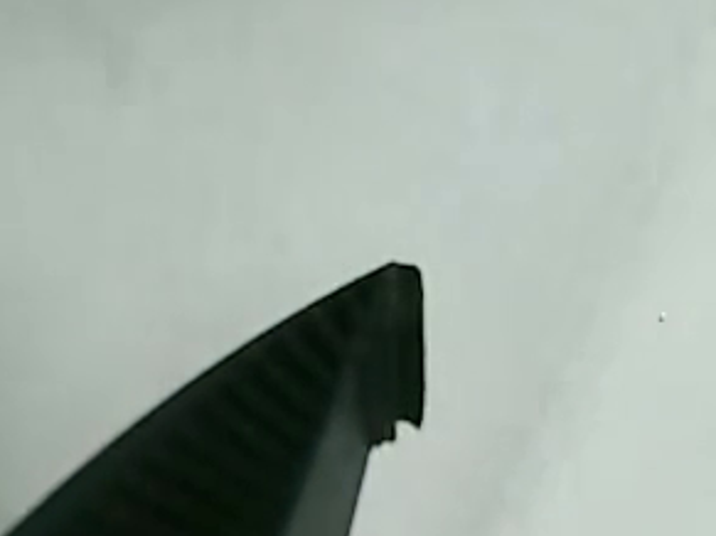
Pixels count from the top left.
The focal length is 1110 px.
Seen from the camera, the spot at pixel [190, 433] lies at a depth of 4.2in.
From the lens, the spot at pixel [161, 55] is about 7.6in away.
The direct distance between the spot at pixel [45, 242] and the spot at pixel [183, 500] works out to 4.4in.
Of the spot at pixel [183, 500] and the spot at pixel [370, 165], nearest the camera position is the spot at pixel [183, 500].
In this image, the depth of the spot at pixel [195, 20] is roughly 7.5in.
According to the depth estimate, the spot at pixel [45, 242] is 7.8in from the camera.
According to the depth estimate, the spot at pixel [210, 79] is 7.6in from the camera.
